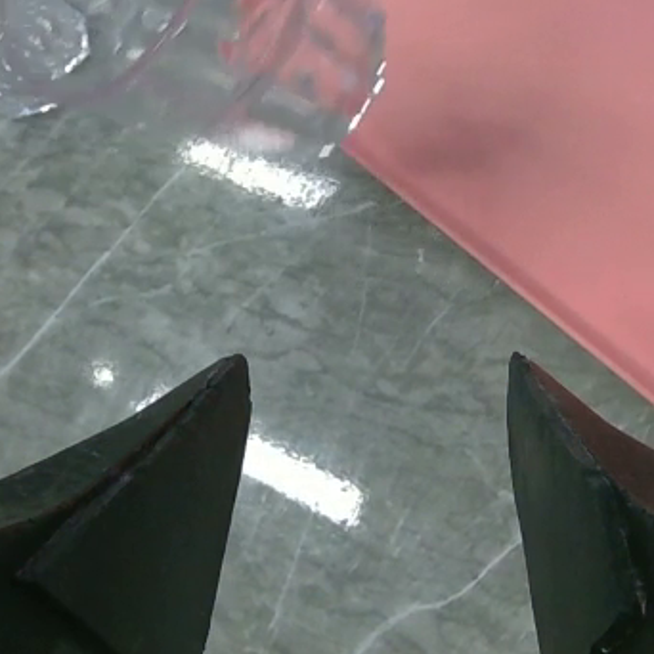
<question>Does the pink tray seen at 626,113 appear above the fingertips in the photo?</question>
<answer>yes</answer>
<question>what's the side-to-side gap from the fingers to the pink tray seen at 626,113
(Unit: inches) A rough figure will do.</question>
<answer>4 in right</answer>
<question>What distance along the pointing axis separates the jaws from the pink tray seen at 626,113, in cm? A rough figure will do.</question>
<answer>17 cm</answer>
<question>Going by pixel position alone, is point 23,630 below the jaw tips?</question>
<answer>yes</answer>
